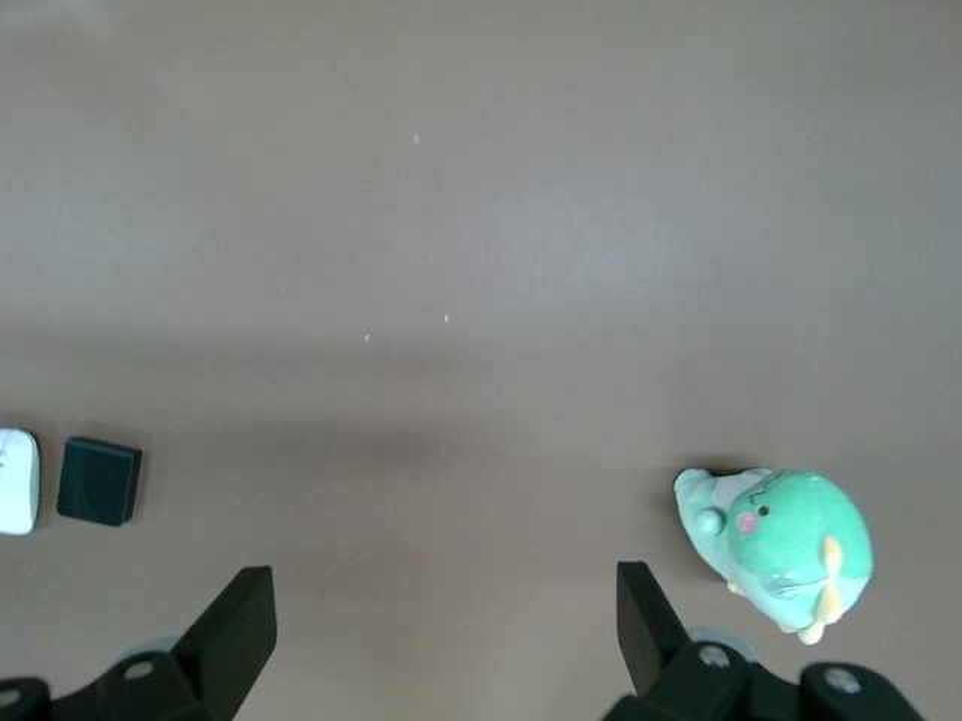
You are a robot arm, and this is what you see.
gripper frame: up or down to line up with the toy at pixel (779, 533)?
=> down
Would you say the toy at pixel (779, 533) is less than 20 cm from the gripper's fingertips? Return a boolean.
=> false
